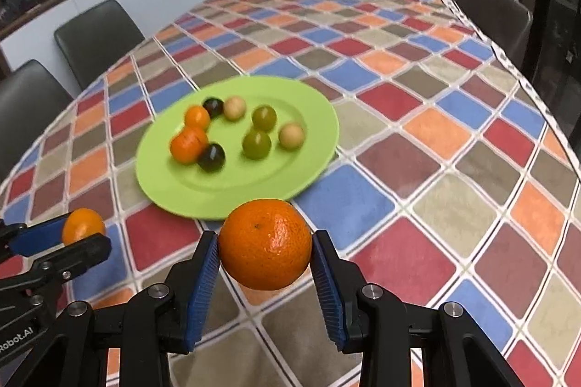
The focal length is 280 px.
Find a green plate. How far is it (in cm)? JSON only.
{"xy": [182, 190], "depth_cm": 25.5}
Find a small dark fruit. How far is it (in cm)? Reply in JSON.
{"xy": [210, 161], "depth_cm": 26.4}
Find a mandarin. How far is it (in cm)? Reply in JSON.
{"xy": [264, 239], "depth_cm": 10.6}
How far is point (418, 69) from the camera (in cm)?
37.1
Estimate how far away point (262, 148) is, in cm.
27.0
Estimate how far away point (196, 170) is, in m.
0.282
